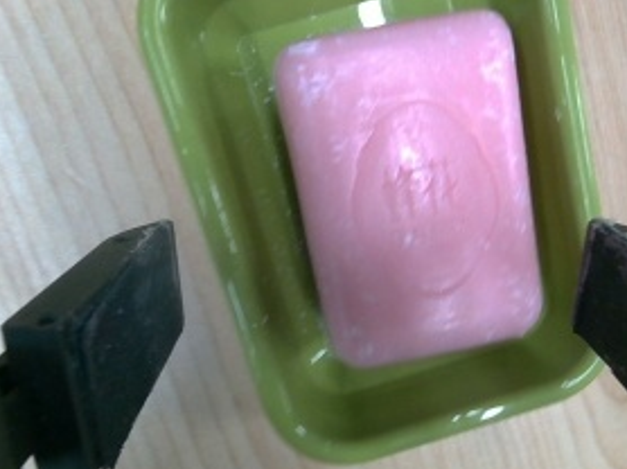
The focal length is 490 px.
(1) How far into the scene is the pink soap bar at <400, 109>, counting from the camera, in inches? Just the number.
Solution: 3.9
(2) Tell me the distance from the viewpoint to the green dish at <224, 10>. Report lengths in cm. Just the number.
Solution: 11.6
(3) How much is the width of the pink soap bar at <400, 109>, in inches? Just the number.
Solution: 1.9
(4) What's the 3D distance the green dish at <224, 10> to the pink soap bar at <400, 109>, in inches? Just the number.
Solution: 2.0
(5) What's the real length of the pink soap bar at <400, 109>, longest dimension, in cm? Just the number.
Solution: 7.0
